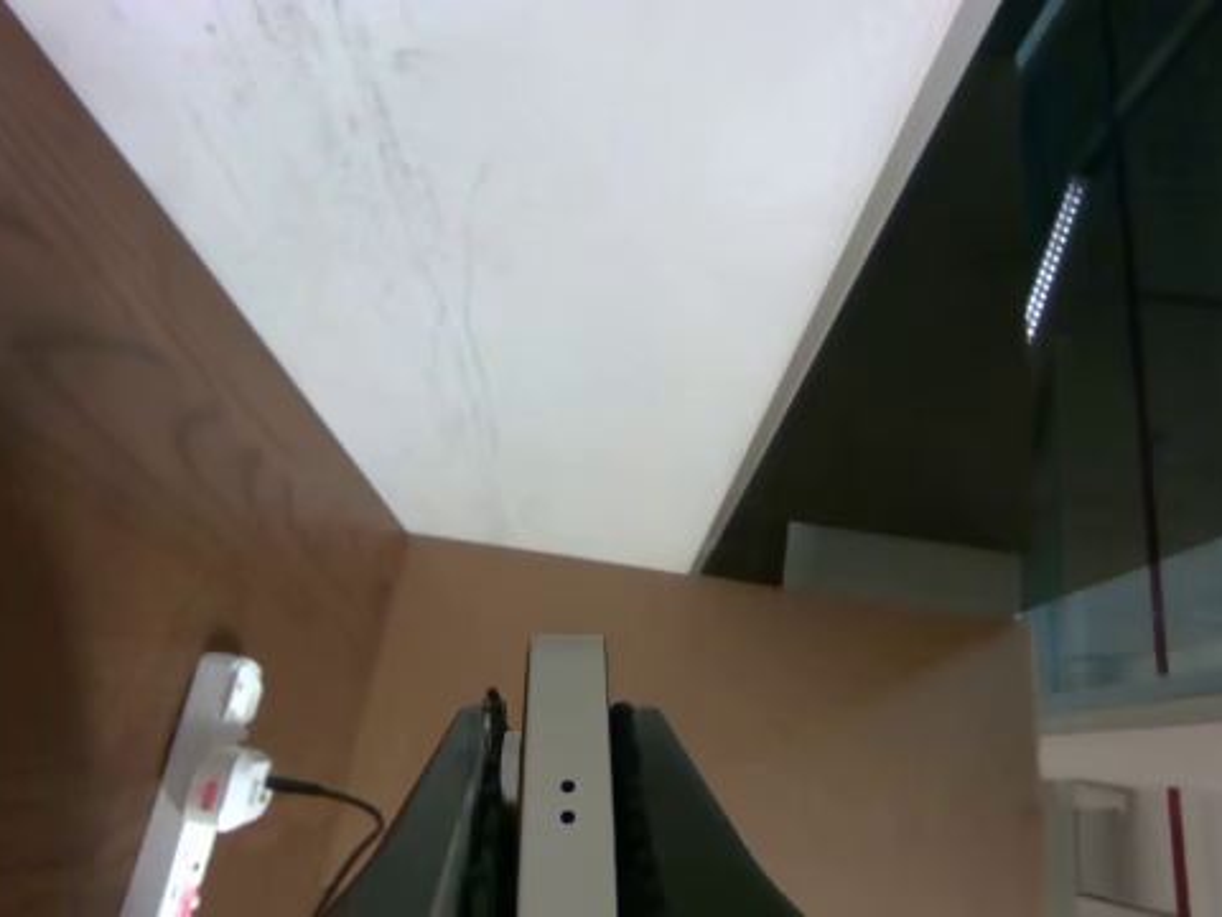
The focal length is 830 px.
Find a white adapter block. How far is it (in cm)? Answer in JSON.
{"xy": [212, 798], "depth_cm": 51.7}
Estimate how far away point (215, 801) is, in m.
0.517
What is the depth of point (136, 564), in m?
0.472
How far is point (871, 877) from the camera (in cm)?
88.3
